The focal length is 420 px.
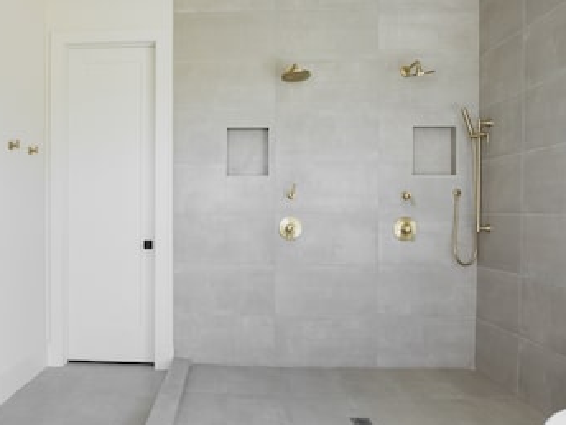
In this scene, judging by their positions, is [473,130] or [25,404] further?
[473,130]

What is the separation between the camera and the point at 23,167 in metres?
2.33

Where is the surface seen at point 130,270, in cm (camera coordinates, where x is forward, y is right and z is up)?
(277, -107, -41)

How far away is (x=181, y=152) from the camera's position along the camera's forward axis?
8.88ft

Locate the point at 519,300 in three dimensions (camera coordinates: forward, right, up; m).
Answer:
(2.61, 1.24, -0.48)

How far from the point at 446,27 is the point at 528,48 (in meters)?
0.57

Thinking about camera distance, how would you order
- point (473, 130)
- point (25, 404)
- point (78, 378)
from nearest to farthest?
point (25, 404) → point (78, 378) → point (473, 130)

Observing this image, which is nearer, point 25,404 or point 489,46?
point 25,404

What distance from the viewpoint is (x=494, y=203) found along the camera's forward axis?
2.82 meters

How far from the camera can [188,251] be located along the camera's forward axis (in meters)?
2.73

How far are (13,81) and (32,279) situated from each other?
120 centimetres

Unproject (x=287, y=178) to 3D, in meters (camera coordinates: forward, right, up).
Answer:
(2.81, 0.00, 0.22)

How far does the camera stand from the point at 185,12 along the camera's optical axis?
8.93 feet

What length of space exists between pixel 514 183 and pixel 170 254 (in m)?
2.04

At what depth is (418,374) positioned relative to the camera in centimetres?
283

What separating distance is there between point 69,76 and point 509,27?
2692 mm

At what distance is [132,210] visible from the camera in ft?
9.06

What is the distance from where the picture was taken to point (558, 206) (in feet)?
7.64

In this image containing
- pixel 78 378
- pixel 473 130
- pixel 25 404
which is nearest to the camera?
pixel 25 404

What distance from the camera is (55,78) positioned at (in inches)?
102

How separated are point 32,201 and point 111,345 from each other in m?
1.11

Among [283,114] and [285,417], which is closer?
[285,417]

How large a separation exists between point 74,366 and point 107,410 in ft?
2.40
